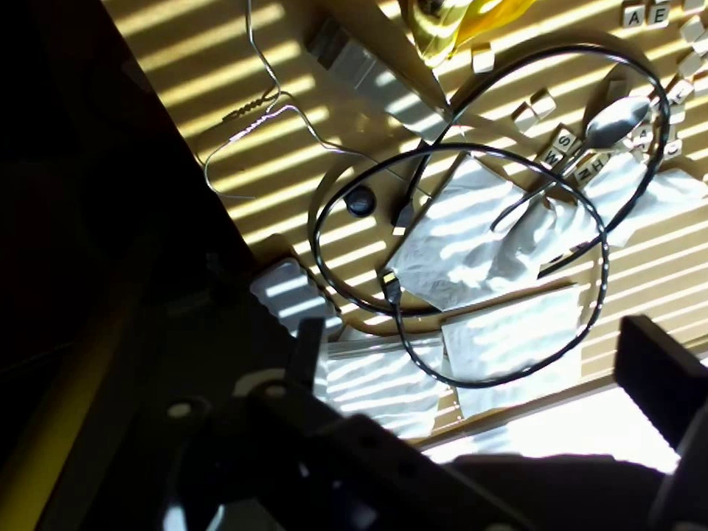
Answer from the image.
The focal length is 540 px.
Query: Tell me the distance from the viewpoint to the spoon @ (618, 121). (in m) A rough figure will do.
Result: 0.51
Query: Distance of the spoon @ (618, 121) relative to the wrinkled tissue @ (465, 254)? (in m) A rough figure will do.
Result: 0.20
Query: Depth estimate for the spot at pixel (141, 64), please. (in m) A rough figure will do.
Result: 0.46
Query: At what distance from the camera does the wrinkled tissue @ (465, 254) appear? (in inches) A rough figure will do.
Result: 23
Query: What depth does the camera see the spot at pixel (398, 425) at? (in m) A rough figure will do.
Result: 0.67
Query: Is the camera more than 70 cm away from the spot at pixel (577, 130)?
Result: no
